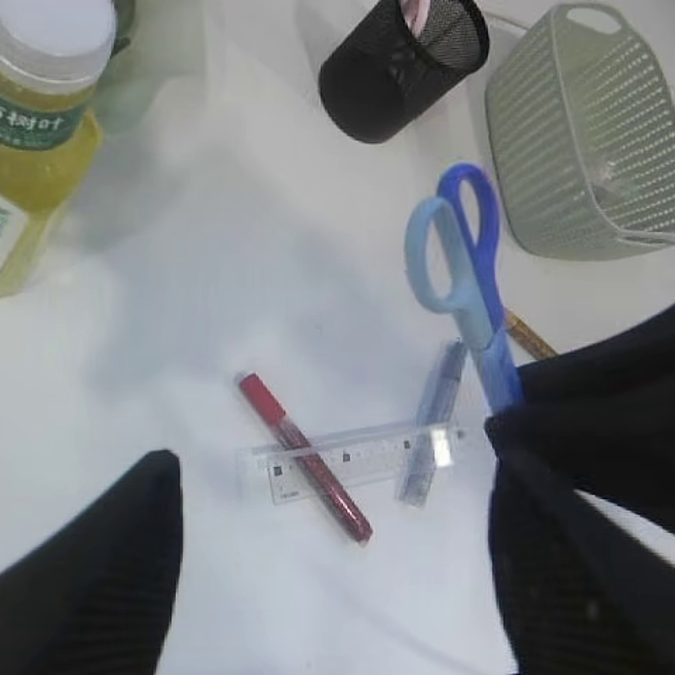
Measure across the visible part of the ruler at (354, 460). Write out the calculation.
True span ≈ 3.5 cm
Endpoints: (350, 432), (359, 484)
Apparent span = √((359 - 350)² + (484 - 432)²) = 53 px
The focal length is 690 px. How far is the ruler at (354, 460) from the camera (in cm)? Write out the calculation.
Depth = focal length × true span / apparent span = 690 × 3.5 / 53 = 45.6 cm
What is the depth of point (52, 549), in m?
0.086
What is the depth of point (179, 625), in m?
0.374
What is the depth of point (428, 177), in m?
0.572
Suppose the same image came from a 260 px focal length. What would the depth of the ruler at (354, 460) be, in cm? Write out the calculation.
Depth = focal length × true span / apparent span = 260 × 3.5 / 53 = 17.2 cm
